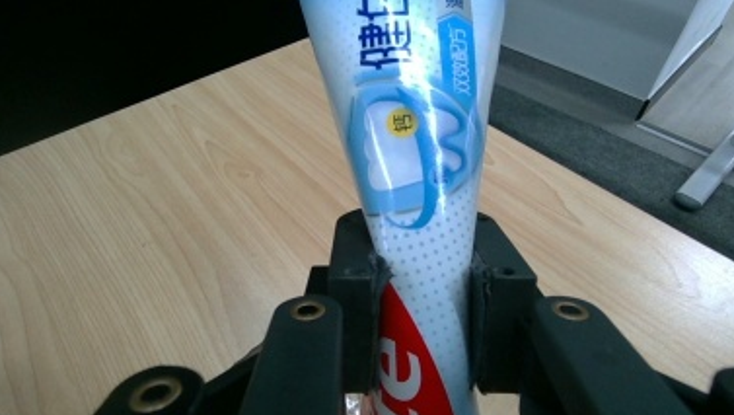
1. quick check: pixel [41, 279] or the tube at [421, 226] closer to cam?
[a] pixel [41, 279]
[b] the tube at [421, 226]
b
2. Estimate the distance that separates pixel [696, 100] and the tube at [421, 226].
[a] 3.32 m
[b] 11.19 m
[c] 6.09 m
[d] 1.80 m
d
3. Next, the distance between pixel [729, 166] and pixel [507, 131].
[a] 0.62 m
[b] 0.34 m
a
4. What's nearer the camera in this picture, pixel [696, 100] or pixel [363, 82]?
[a] pixel [363, 82]
[b] pixel [696, 100]
a
5. For this photo, is pixel [629, 86] or pixel [503, 43] closer to the camera?
[a] pixel [503, 43]
[b] pixel [629, 86]
b
6. Checking: how far is pixel [729, 166] from my camera right now?
[a] 0.59 m
[b] 1.17 m
[c] 0.29 m
b
